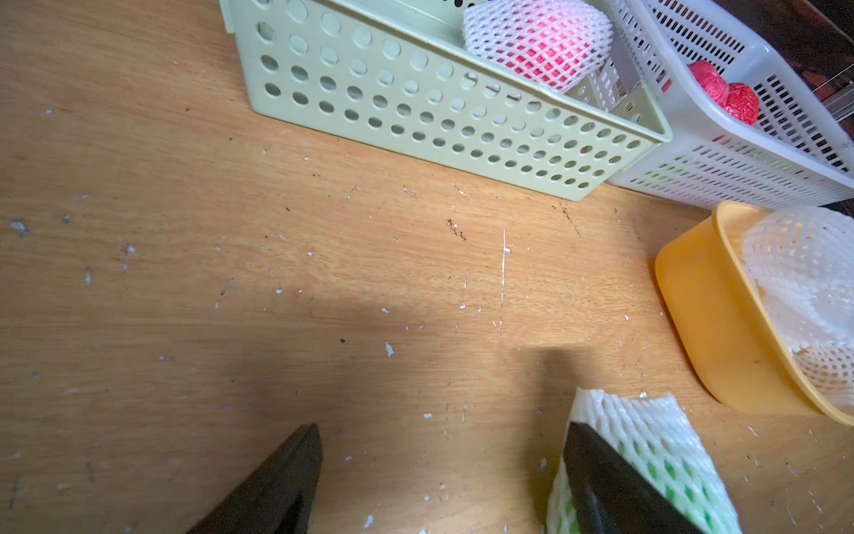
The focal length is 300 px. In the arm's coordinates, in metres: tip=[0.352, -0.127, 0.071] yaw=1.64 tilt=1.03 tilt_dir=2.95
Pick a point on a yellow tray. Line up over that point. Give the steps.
Yellow tray: pixel (745, 366)
Going straight down, the gripper lands at: (386, 442)
Error right in the image ~ 0.242 m
Error up in the image ~ 0.044 m
Image right, in the arm's axes = (cos(yaw), sin(yaw)) = (cos(1.64), sin(1.64)) = (-0.069, 0.998)
Image up, in the arm's axes = (-sin(yaw), cos(yaw)) = (-0.998, -0.069)
Move = error right * image right + error up * image up = 0.242 * (-0.069, 0.998) + 0.044 * (-0.998, -0.069) = (-0.061, 0.238) m
Goal = tip + move = (0.352, -0.127) + (-0.061, 0.238) = (0.291, 0.111) m
Distance to move = sqrt((-0.061)**2 + 0.238**2) = 0.246 m
Lined up before the move (within 0.02 m)? 0.246 >= 0.02, so no
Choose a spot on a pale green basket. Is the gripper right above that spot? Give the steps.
Pale green basket: pixel (369, 73)
Going straight down, the gripper lands at: (386, 442)
Error right in the image ~ -0.039 m
Error up in the image ~ 0.166 m
Image right, in the arm's axes = (cos(yaw), sin(yaw)) = (cos(1.64), sin(1.64)) = (-0.069, 0.998)
Image up, in the arm's axes = (-sin(yaw), cos(yaw)) = (-0.998, -0.069)
Move = error right * image right + error up * image up = -0.039 * (-0.069, 0.998) + 0.166 * (-0.998, -0.069) = (-0.163, -0.050) m
Goal = tip + move = (0.352, -0.127) + (-0.163, -0.050) = (0.189, -0.177) m
Distance to move = sqrt((-0.163)**2 + (-0.050)**2) = 0.170 m
Lined up (within 0.02 m)? 0.170 >= 0.02, so no
